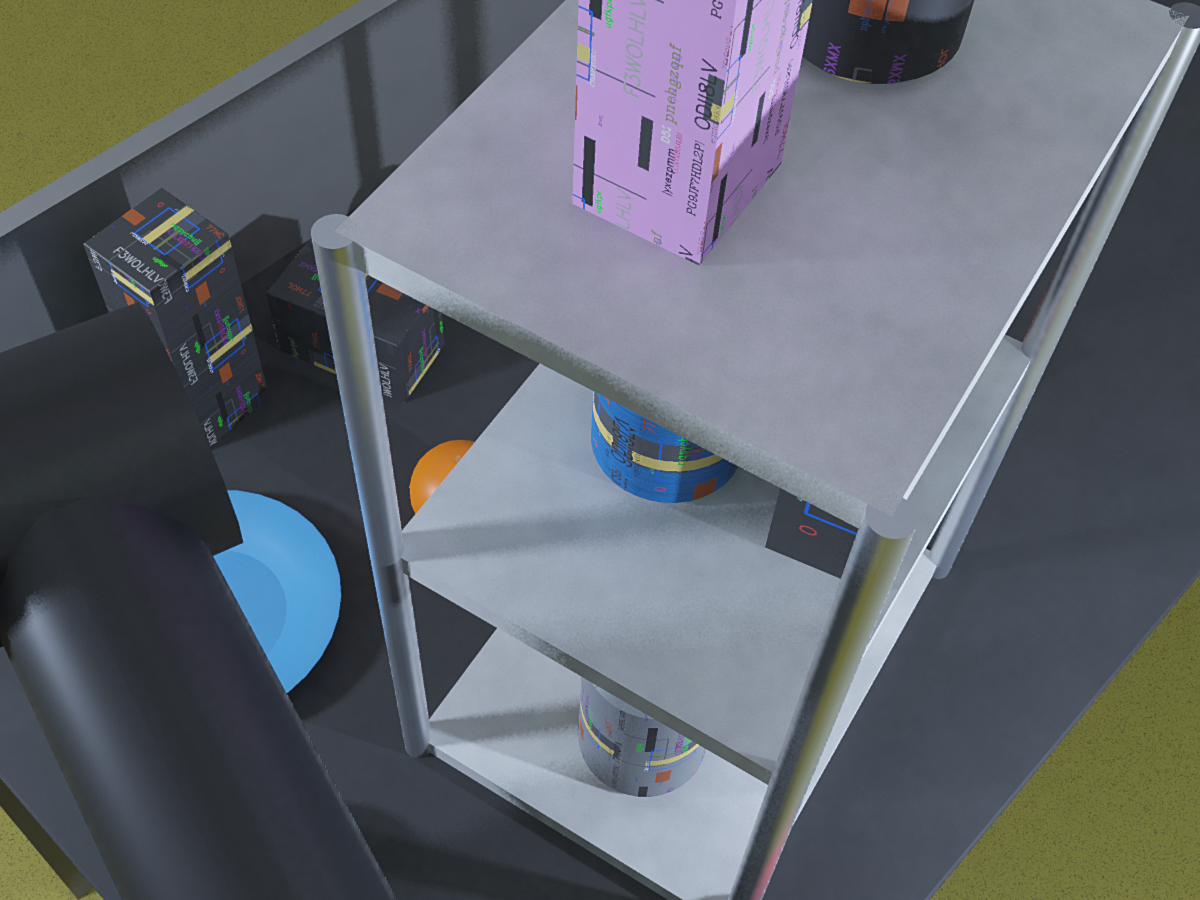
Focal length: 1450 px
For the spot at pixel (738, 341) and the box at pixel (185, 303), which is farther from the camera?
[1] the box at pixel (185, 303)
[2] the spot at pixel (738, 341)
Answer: [1]
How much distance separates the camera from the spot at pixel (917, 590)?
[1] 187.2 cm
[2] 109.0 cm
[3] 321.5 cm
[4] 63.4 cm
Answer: [2]
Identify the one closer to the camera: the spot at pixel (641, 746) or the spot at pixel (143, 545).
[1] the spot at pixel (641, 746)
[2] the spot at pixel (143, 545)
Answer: [2]
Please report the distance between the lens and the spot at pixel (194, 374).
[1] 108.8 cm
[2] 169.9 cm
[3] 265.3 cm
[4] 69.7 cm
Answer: [1]
